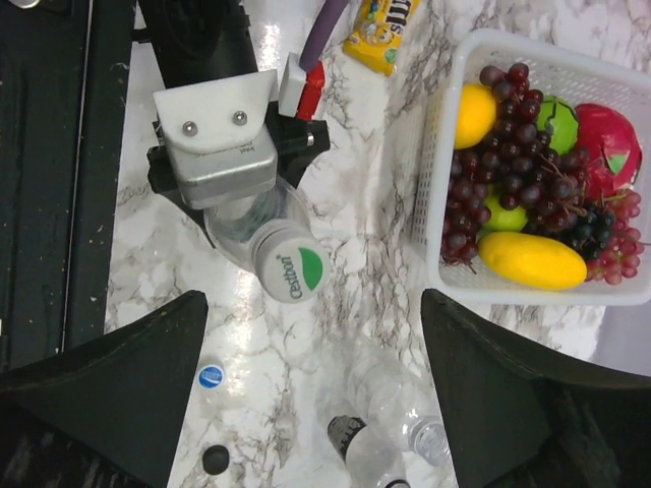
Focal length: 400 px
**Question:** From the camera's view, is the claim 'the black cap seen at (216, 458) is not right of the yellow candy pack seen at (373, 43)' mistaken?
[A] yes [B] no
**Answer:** B

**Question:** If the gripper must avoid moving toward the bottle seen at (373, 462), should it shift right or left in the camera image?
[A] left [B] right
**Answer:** A

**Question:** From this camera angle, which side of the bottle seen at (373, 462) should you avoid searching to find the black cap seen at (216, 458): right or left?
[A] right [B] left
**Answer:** A

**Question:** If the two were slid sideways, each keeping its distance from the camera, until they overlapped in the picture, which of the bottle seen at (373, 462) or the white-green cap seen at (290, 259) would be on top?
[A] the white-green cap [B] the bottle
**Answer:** A

